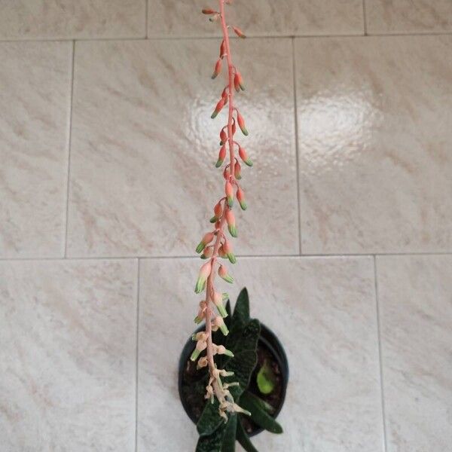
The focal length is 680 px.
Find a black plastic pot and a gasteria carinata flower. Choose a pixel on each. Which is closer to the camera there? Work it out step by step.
Black plastic pot: pixel (263, 340), depth: about 72.2 cm
Gasteria carinata flower: pixel (203, 276), depth: about 55.7 cm
Compare the depths: 55.7 < 72.2
Closer: gasteria carinata flower
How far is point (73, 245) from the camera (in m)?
0.772
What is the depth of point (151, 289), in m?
0.762
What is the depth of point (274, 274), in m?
0.762
